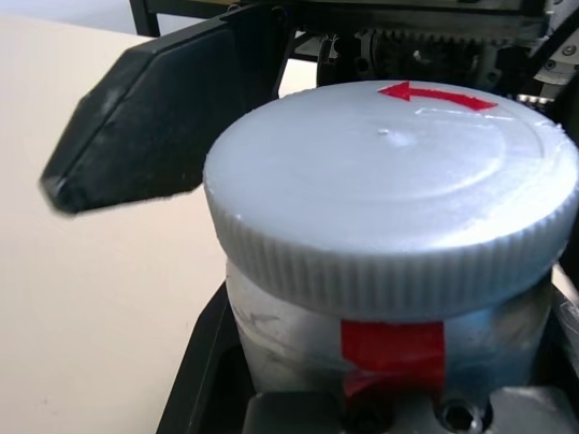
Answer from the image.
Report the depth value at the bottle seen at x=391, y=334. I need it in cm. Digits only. 6.0
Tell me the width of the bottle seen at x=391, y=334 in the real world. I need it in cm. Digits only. 5.2
